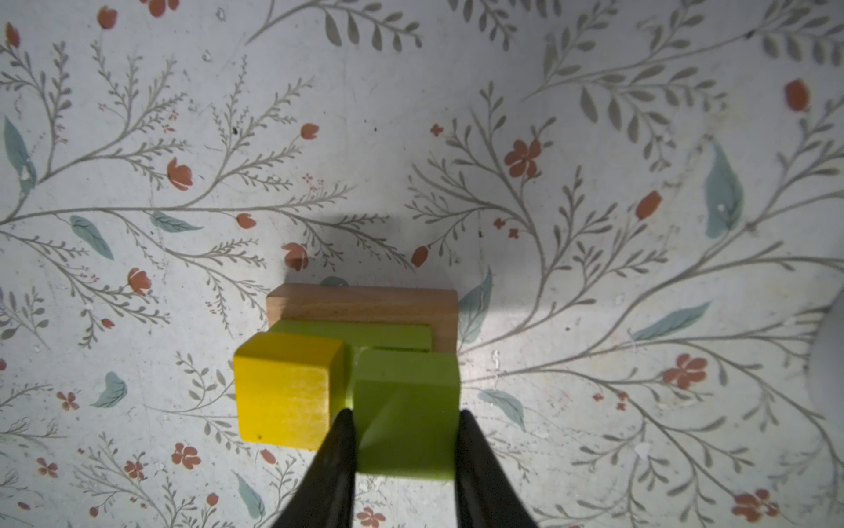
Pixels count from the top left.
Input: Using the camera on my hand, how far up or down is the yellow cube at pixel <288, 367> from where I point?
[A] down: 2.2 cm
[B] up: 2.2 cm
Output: B
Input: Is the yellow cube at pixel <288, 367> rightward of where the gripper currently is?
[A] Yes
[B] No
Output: B
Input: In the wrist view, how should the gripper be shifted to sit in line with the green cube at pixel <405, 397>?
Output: Right: 0.1 cm; up: 1.8 cm.
